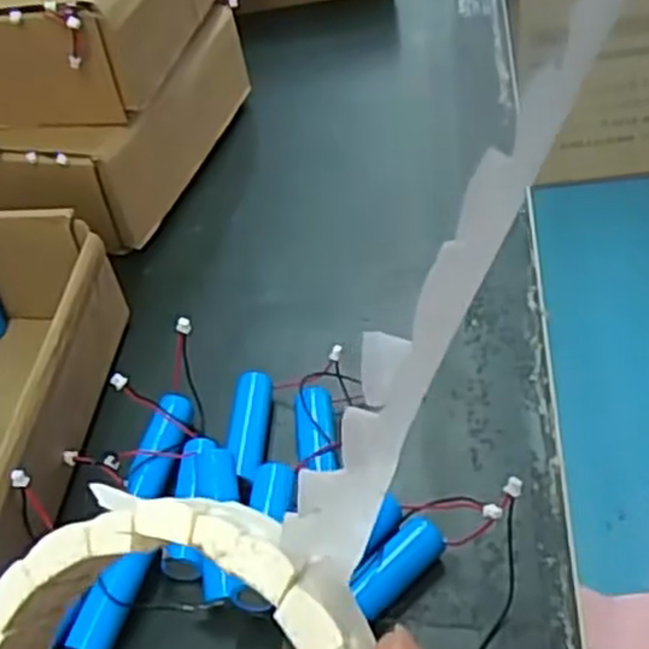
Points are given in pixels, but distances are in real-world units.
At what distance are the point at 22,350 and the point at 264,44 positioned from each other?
1.018ft

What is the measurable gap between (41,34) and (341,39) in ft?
0.885

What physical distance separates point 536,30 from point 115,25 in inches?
50.58

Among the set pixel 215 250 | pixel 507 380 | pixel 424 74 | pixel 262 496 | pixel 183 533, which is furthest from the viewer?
pixel 424 74

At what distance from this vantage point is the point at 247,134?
48.7 centimetres

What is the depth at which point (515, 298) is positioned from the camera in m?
0.362

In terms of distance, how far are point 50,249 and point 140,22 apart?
11.6cm

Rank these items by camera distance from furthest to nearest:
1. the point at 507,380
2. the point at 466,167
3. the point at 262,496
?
1. the point at 466,167
2. the point at 507,380
3. the point at 262,496

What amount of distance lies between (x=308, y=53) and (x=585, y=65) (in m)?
1.139

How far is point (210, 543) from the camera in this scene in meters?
0.147

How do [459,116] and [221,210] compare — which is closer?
[221,210]

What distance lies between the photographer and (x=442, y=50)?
0.545 m

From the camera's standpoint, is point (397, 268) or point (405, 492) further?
point (397, 268)

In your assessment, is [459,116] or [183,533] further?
[459,116]

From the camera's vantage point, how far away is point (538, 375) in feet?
1.073

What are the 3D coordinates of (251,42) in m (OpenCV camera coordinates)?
(-0.050, -0.191, 0.574)

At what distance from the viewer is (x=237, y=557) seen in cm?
14.5

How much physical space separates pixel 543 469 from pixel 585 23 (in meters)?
1.386

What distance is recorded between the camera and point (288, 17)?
24.19 inches

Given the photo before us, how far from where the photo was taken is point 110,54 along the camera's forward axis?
35.8 centimetres

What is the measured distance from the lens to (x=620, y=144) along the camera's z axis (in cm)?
172.1

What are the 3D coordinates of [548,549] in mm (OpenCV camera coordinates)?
(70, 71, 273)

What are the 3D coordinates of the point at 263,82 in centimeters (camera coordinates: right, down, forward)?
(-3.8, -14.9, 52.4)
